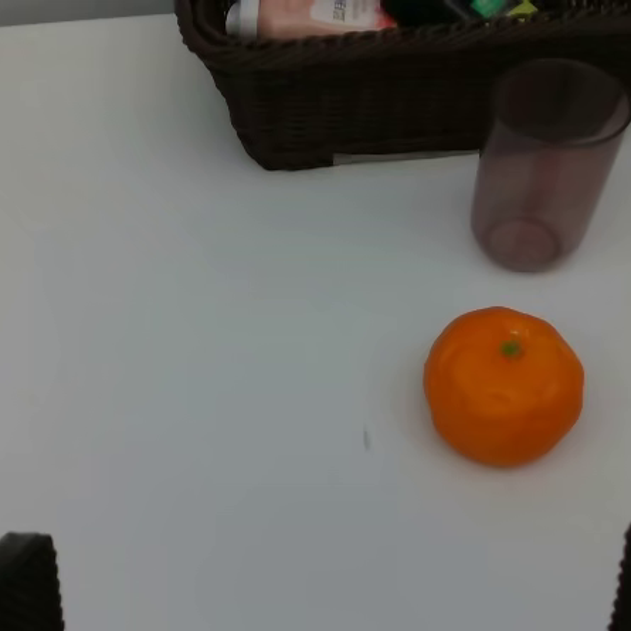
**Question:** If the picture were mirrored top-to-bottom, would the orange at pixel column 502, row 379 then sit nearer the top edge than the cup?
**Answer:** Yes.

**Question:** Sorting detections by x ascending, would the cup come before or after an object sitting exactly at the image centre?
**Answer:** After.

